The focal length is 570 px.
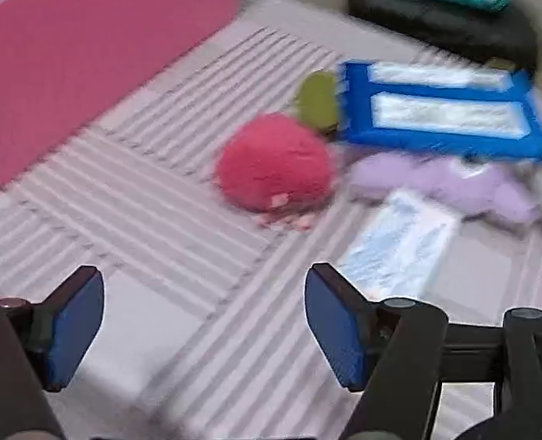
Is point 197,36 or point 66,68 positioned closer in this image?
point 66,68

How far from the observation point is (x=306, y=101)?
0.364m

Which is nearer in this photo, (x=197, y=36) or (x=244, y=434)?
(x=244, y=434)

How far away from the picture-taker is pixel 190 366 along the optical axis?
9.77 inches

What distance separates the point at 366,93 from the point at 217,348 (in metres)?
0.179

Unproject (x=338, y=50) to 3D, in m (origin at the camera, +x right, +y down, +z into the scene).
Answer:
(0.058, -0.140, 0.472)

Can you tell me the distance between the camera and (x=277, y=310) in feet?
0.911

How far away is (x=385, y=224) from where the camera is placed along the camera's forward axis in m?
0.299

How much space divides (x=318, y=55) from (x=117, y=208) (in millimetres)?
231

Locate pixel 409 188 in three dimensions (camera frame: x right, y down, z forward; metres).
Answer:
(0.079, -0.017, 0.327)

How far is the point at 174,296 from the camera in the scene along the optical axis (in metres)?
0.274

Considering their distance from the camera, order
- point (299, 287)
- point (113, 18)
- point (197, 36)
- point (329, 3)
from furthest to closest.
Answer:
1. point (329, 3)
2. point (197, 36)
3. point (113, 18)
4. point (299, 287)

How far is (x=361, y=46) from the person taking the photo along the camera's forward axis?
48.3cm

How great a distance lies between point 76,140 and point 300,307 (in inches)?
6.87

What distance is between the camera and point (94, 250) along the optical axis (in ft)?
0.935

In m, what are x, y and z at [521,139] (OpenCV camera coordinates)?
(0.148, -0.043, 0.318)

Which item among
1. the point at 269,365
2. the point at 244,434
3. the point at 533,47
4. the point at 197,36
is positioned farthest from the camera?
the point at 533,47

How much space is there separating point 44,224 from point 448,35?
78.6cm

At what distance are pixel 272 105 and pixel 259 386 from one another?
214mm

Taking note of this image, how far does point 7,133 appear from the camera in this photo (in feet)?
0.948

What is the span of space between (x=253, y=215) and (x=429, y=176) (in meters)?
0.103

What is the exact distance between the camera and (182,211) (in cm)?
31.5

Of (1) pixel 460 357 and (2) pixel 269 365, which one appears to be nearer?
(1) pixel 460 357
